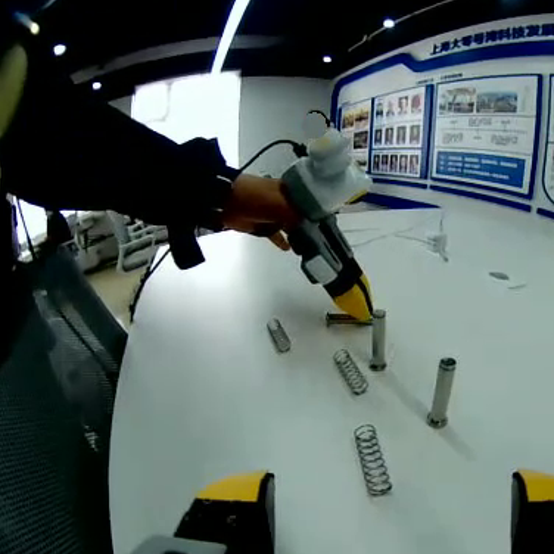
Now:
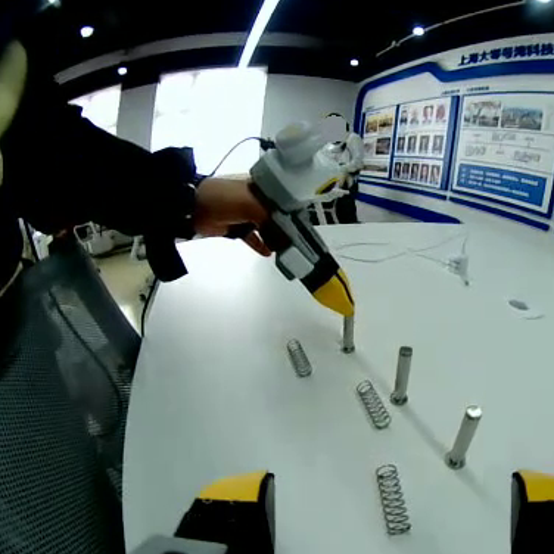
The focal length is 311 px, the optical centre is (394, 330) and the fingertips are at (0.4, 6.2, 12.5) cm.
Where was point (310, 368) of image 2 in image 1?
[290, 343]
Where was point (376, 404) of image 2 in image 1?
[353, 371]
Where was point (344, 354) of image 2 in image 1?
[322, 328]
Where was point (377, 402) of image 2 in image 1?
[355, 370]
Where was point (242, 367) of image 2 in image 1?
[225, 348]
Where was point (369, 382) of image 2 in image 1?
[345, 350]
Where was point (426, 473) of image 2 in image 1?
[407, 435]
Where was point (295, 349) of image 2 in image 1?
[275, 328]
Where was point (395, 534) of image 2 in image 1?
[377, 495]
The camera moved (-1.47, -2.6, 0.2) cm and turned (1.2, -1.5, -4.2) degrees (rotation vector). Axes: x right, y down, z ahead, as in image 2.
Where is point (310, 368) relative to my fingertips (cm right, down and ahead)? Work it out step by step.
Match in image 1: (290, 343)
Lens distortion: small
Without the rotation = (290, 343) rotated by (-1.2, 1.5, 4.2) degrees = (298, 342)
Parallax in y = 342 − 368 = -26 px
Pixels from centre = 342 − 330 = 12 px
Depth = (focal length × move down − pixels from centre × move ahead) ÷ parallax = (311 × (-2.6) − 12 × 0.2) ÷ (-26) = (-808.6 − 2.4) ÷ (-26) = -811 ÷ (-26) = 31.2 cm
Right of the camera ≈ -8.7 cm
Down from the camera ≈ 3.9 cm
From the fingertips = (right, down, depth) − fingertips = (-8.7, 3.9, 31.2) − (0.4, 6.2, 12.5) = (-9.1, -2.3, 18.7) cm
Would the fingertips close on that exact spot? no
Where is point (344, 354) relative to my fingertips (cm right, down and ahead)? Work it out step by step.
Match in image 1: (322, 328)
Lens distortion: small
Without the rotation = (322, 328) rotated by (-1.2, 1.5, 4.2) degrees = (331, 330)
Parallax in y = 330 − 354 = -24 px
Pixels from centre = 330 − 330 = 0 px
Depth = (focal length × move down − pixels from centre × move ahead) ÷ parallax = (311 × (-2.6) − 0 × 0.2) ÷ (-24) = (-808.6 − 0) ÷ (-24) = -808.6 ÷ (-24) = 33.7 cm
Right of the camera = (x − centre x) × depth ÷ focal length = (344 − 394) × 33.7 ÷ 311 = -5.4 cm
Down from the camera = (y − centre y) × depth ÷ focal length = (354 − 330) × 33.7 ÷ 311 = 2.6 cm
From the fingertips = (right, down, depth) − fingertips = (-5.4, 2.6, 33.7) − (0.4, 6.2, 12.5) = (-5.8, -3.6, 21.2) cm
Would the fingertips close on that exact spot? no
